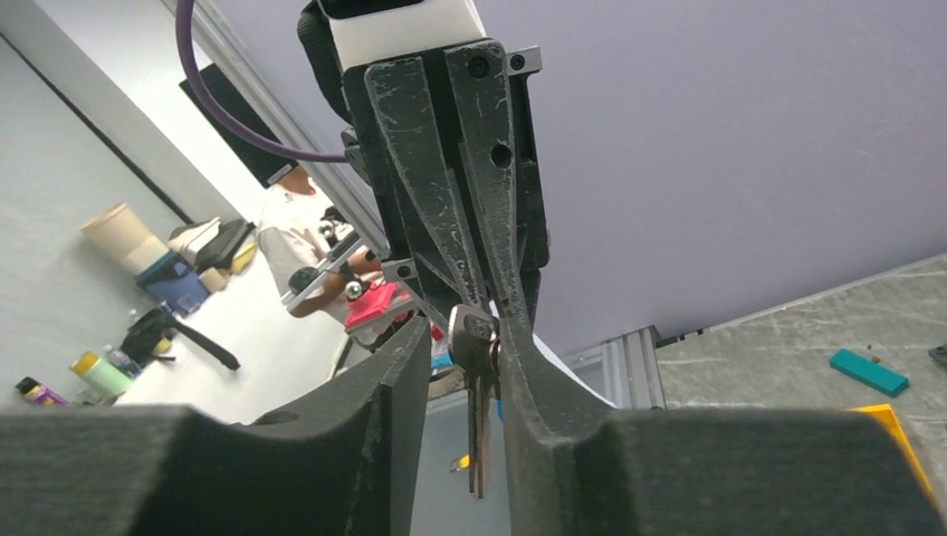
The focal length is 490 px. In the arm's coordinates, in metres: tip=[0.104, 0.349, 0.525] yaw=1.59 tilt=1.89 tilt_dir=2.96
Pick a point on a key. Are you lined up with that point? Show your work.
Key: at (471, 329)
Where the gripper would land if it went straight down: (477, 344)
Error right in the image ≈ -0.001 m
Error up in the image ≈ 0.006 m
Image right, in the arm's axes = (cos(yaw), sin(yaw)) = (cos(1.59), sin(1.59)) = (-0.019, 1.000)
Image up, in the arm's axes = (-sin(yaw), cos(yaw)) = (-1.000, -0.019)
Move = error right · image right + error up · image up = -0.001 · (-0.019, 1.000) + 0.006 · (-1.000, -0.019) = (-0.006, -0.001) m
Goal = tip + move = (0.104, 0.349) + (-0.006, -0.001) = (0.098, 0.348) m
Length of the move = √((-0.006)² + (-0.001)²) = 0.006 m
Lined up (within 0.02 m)? 0.006 < 0.02, so yes
